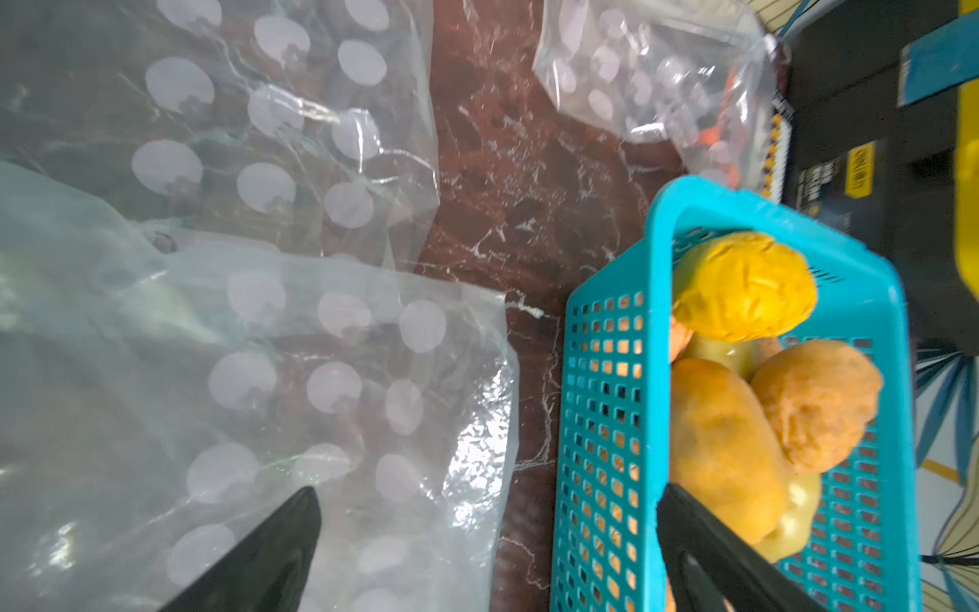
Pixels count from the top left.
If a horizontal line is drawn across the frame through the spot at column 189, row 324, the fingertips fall below it.
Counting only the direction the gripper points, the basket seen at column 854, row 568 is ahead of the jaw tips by 7.7 centimeters.
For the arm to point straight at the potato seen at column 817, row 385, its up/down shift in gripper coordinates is 4.0 centimeters down.
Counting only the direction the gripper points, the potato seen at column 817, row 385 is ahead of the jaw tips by 9.4 centimeters.
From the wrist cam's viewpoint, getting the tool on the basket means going down.
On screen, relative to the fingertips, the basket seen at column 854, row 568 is lower.
